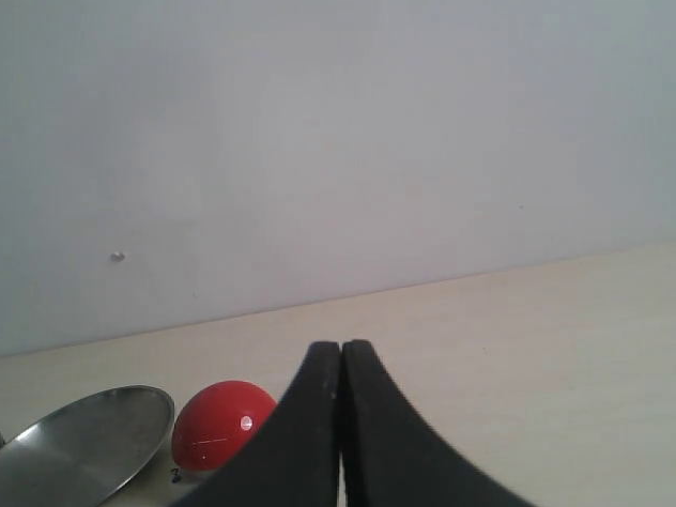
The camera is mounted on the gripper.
- Under 350mm from the camera, the spot at pixel (221, 226)?
= No.
- Kindly provide the distance between the spot at pixel (305, 472) and the spot at pixel (445, 118). I need it in millimeters. Digits only.
= 585
- For the spot at pixel (331, 448) and the spot at pixel (132, 141), which is farther from the camera?
= spot at pixel (132, 141)
- From where this photo was taken, how far away is the spot at pixel (305, 472) (millimeters)? Digits only.
= 70
- how far away is the spot at pixel (445, 118) from the camera in this shot
I need it in millimeters. Digits only.
= 609
- what is distance of the spot at pixel (396, 94) to the camera
I need it in millimeters. Digits only.
= 601
- Is the spot at pixel (417, 248) nearer than 500mm to the camera or not?
= No.
- Give an estimate of the distance between the spot at pixel (396, 94) and the spot at pixel (417, 248). I need it in millimeters. Digits only.
= 198
